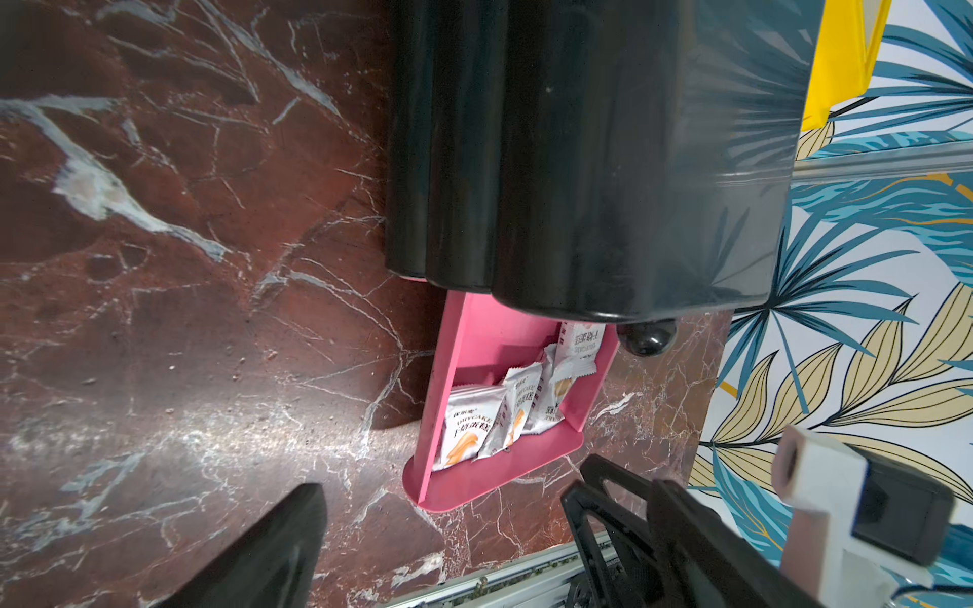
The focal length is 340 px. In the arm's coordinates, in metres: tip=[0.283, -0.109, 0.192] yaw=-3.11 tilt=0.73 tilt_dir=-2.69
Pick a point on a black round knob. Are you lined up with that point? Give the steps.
Black round knob: pixel (646, 338)
Going straight down, the gripper lands at: (318, 341)
Gap right in the picture ~ 0.122 m
Gap up in the picture ~ 0.016 m
Picture right, in the arm's axes = (cos(yaw), sin(yaw)) = (cos(-3.11), sin(-3.11)) = (-1.000, -0.032)
Picture up, in the arm's axes = (-sin(yaw), cos(yaw)) = (0.032, -1.000)
Move = gap right * picture right + gap up * picture up = 0.122 * (-1.000, -0.032) + 0.016 * (0.032, -1.000) = (-0.121, -0.020) m
Target = tip + move = (0.283, -0.109) + (-0.121, -0.020) = (0.162, -0.129) m
Distance to move = sqrt((-0.121)**2 + (-0.020)**2) = 0.123 m
Lined up (within 0.02 m)? 0.123 >= 0.02, so no
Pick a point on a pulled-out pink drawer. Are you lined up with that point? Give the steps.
Pulled-out pink drawer: pixel (494, 338)
Going straight down, the gripper lands at: (318, 341)
Gap right in the picture ~ 0.103 m
Gap up in the picture ~ -0.003 m
Picture right, in the arm's axes = (cos(yaw), sin(yaw)) = (cos(-3.11), sin(-3.11)) = (-1.000, -0.032)
Picture up, in the arm's axes = (-sin(yaw), cos(yaw)) = (0.032, -1.000)
Move = gap right * picture right + gap up * picture up = 0.103 * (-1.000, -0.032) + (-0.003) * (0.032, -1.000) = (-0.103, 0.000) m
Target = tip + move = (0.283, -0.109) + (-0.103, 0.000) = (0.180, -0.109) m
Distance to move = sqrt((-0.103)**2 + 0.000**2) = 0.103 m
Lined up (within 0.02 m)? 0.103 >= 0.02, so no
